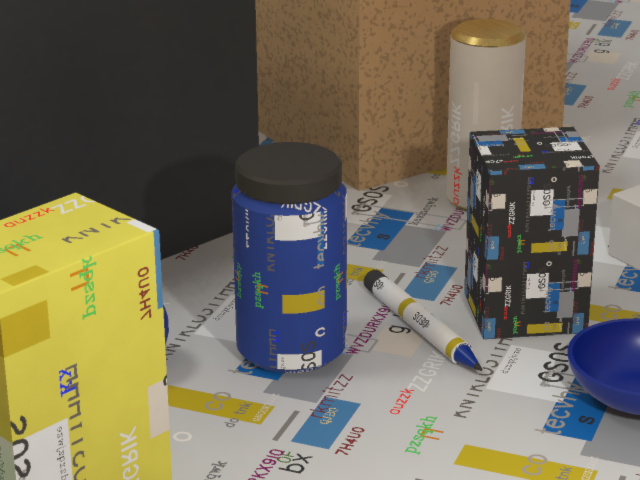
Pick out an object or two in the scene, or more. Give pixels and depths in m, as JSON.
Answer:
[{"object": "can", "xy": [481, 91], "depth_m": 1.181}, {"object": "marker", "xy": [421, 319], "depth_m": 1.051}]

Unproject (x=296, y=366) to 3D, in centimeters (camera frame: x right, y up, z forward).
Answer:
(-1.4, -7.6, 100.8)

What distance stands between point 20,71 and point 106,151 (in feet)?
0.30

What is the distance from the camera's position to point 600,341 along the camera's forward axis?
3.324ft

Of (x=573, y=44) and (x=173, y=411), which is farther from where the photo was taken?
(x=573, y=44)

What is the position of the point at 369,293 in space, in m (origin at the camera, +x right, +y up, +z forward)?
(0.033, -0.036, 1.111)

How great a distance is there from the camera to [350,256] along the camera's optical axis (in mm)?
1162

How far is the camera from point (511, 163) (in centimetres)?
101.1

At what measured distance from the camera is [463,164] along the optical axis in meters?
1.21

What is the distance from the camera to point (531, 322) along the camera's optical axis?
3.448 feet

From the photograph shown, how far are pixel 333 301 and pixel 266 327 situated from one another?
4.3cm

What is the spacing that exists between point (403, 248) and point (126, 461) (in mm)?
389

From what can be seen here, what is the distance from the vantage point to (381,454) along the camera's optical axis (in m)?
0.93

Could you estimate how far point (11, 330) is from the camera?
2.467 feet

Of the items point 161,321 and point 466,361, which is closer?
point 161,321

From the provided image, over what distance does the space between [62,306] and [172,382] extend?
0.806 feet

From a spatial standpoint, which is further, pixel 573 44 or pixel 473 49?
pixel 573 44

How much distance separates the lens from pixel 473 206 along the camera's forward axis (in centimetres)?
106.1
